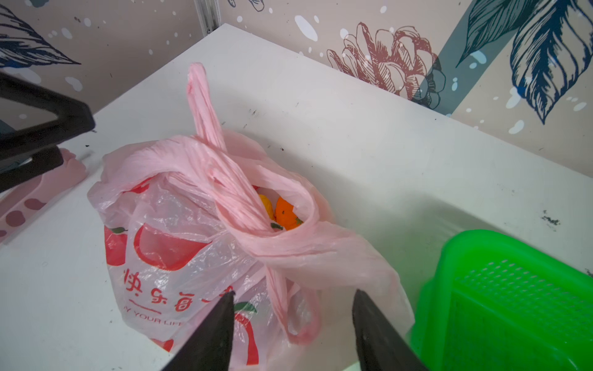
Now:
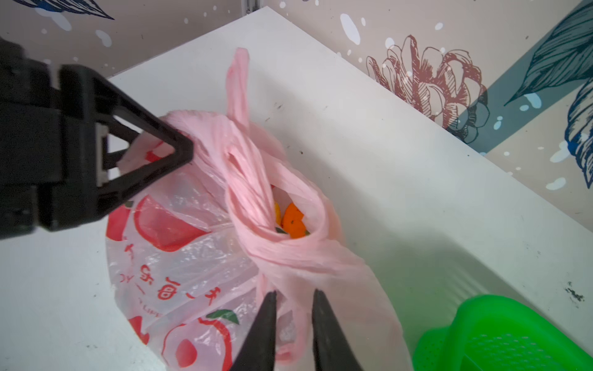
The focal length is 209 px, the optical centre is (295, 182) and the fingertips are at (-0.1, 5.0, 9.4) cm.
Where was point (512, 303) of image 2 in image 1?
[487, 233]
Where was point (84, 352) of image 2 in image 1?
out of view
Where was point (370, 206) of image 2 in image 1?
[354, 184]
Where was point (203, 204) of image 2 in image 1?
[198, 219]
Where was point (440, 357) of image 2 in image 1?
[431, 293]
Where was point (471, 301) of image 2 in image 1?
[451, 240]
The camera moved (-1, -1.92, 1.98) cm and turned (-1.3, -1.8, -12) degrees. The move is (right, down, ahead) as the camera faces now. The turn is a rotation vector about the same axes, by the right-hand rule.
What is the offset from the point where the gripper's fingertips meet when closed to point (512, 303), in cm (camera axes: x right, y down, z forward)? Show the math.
In image 1: (487, 233)
Lens distortion: small, but non-square pixels can throw off triangulation
Estimated depth: about 19.6 cm
Right of the camera: about 20.5 cm
Down from the camera: about 10.7 cm
Offset = (right, down, depth) - fingertips = (20.5, 10.7, 19.6) - (-0.1, 5.0, 9.4) = (20.6, 5.7, 10.2) cm
Between the fingers? no
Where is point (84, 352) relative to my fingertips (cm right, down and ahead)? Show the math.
In image 1: out of view, so can't triangulate
Estimated depth: about 20.7 cm
Right of the camera: about -21.1 cm
Down from the camera: about 15.9 cm
Offset = (right, down, depth) - fingertips = (-21.1, 15.9, 20.7) - (-0.1, 5.0, 9.4) = (-21.0, 10.9, 11.3) cm
Between the fingers? no
